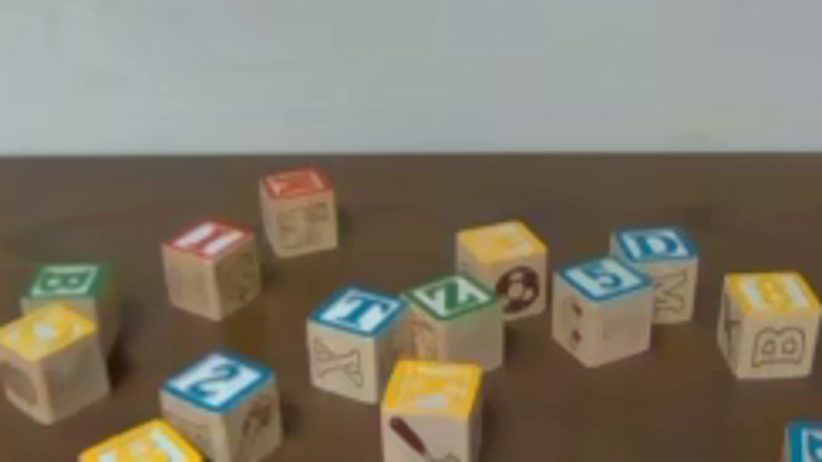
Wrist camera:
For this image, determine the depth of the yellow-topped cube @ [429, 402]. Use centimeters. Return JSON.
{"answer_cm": 37}
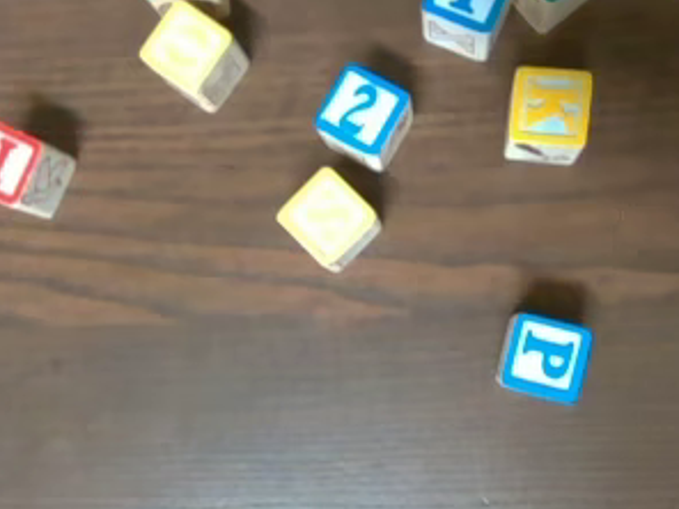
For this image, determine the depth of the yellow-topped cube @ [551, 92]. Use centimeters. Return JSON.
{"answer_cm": 29}
